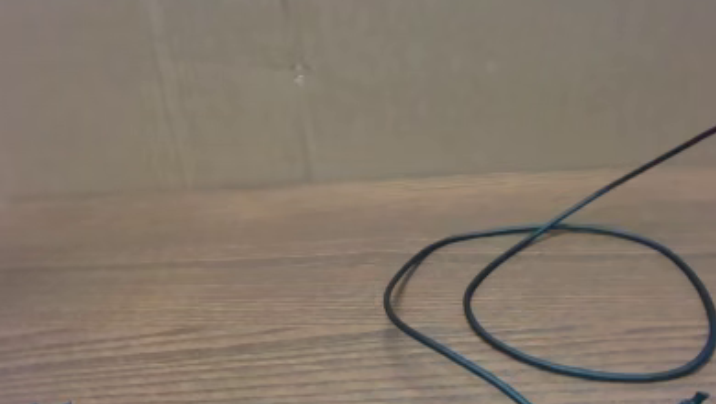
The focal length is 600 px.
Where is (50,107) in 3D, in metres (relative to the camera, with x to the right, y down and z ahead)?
(-0.337, -0.103, 0.661)

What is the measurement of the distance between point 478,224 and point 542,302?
0.123m

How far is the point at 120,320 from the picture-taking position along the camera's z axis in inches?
17.84

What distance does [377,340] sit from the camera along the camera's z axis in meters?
0.395

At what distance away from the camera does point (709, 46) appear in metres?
0.538

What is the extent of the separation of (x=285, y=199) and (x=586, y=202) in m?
0.294

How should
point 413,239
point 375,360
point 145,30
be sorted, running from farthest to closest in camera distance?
point 145,30, point 413,239, point 375,360

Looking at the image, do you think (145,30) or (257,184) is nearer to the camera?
(145,30)

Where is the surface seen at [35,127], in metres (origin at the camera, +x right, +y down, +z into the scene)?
(-0.360, -0.083, 0.673)

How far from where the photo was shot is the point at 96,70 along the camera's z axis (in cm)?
63.5

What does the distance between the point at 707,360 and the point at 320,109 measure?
41.4 cm

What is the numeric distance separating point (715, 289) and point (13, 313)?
1.735 feet

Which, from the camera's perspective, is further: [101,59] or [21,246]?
[101,59]

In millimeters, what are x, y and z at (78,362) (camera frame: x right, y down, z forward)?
(-194, 112, 412)

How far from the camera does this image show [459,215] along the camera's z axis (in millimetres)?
539

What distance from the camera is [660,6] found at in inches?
20.91

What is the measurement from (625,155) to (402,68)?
0.777 feet

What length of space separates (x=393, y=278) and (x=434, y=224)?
0.097 m

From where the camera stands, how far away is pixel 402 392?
0.347 metres

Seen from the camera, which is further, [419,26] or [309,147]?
[309,147]

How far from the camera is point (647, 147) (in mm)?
582

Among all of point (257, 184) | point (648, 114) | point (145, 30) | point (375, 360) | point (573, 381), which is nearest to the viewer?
point (573, 381)

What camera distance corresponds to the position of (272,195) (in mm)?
634
